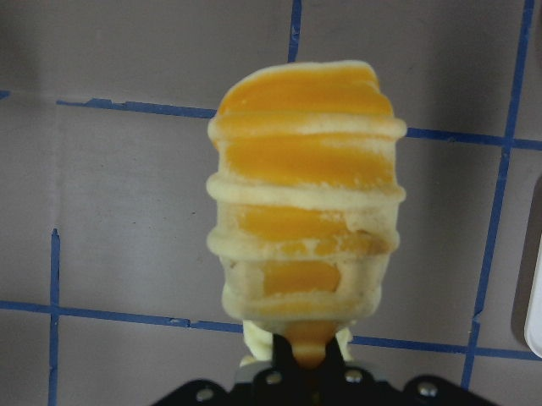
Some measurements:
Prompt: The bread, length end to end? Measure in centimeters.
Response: 10.9 centimeters

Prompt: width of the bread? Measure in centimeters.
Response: 6.9 centimeters

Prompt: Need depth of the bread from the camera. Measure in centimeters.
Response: 13.9 centimeters

